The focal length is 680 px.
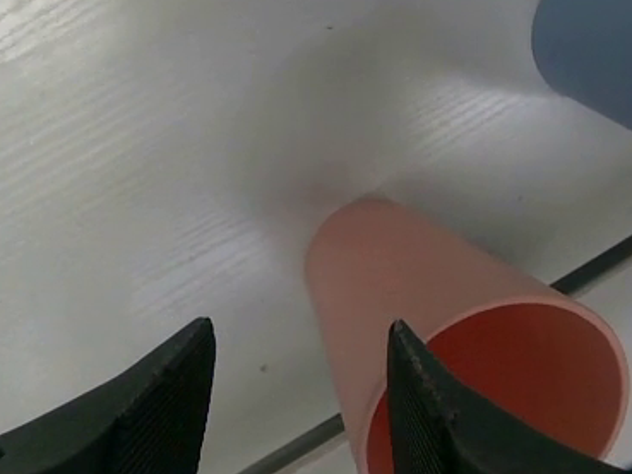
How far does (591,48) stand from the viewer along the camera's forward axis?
0.799 ft

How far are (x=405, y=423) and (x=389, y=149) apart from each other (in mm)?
199

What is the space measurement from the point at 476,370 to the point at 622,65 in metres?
0.12

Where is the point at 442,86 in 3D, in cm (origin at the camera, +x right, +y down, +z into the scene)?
(5.4, -6.4, 28.8)

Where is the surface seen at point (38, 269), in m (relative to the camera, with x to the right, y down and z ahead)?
(-0.113, 0.013, 0.273)

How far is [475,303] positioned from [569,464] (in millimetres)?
109

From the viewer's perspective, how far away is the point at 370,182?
0.968ft

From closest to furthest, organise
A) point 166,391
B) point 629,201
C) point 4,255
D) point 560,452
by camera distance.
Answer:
point 560,452
point 166,391
point 4,255
point 629,201

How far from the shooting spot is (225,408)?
0.32 metres

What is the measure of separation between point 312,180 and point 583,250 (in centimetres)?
14.7

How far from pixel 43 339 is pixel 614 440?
22.3 cm

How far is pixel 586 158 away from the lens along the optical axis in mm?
318

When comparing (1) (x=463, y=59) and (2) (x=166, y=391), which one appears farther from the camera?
(1) (x=463, y=59)

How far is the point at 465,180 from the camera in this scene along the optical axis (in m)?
0.31

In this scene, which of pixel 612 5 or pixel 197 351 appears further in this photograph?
pixel 612 5

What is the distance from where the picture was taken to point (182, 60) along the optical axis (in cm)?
25.8

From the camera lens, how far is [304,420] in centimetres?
33.1

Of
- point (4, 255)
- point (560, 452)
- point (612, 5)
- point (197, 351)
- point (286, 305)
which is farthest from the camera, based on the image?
point (286, 305)

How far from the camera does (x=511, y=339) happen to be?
0.803 feet

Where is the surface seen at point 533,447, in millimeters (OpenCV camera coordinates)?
(26, 25, 79)

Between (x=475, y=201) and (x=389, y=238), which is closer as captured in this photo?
(x=389, y=238)

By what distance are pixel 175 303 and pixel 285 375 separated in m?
0.07

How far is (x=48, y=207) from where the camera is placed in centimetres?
26.6
